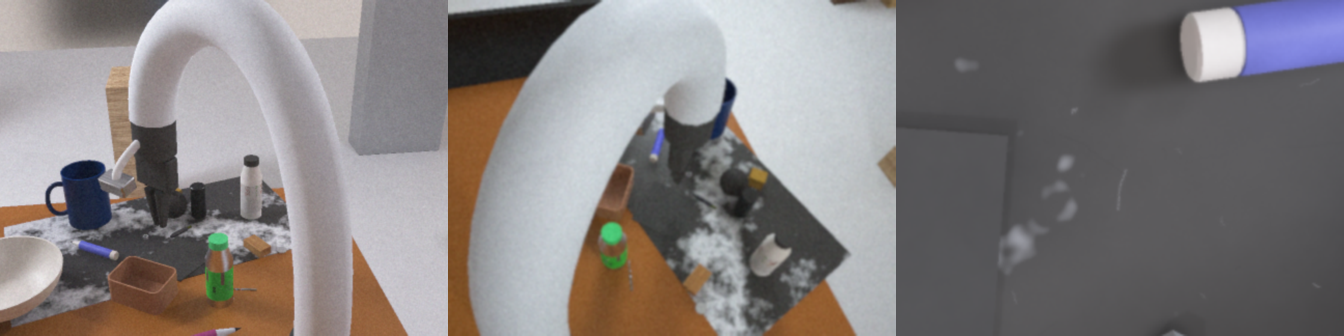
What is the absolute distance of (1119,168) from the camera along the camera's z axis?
16.9 cm

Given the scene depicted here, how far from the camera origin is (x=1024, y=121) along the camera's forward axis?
0.163 metres

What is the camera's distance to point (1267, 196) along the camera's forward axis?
17.7 cm

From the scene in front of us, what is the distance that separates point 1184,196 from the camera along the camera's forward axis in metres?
0.174

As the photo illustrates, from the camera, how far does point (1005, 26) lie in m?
0.157

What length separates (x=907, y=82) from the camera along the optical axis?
0.156 meters

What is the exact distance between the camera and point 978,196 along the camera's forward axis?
0.532 ft

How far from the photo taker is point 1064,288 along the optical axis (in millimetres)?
175
